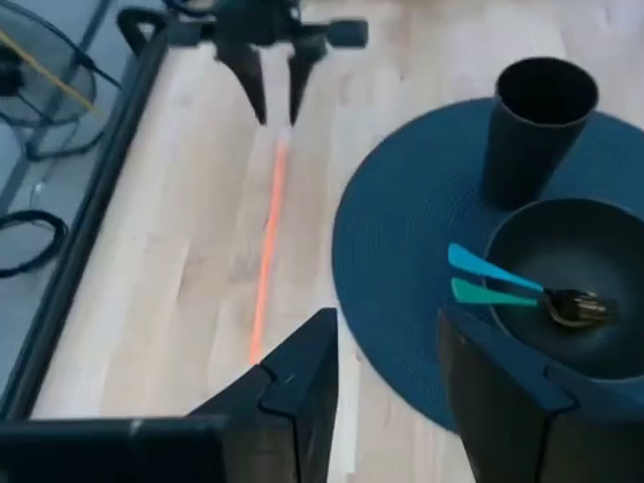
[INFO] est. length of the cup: 14.1 cm
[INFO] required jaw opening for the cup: 6.6 cm
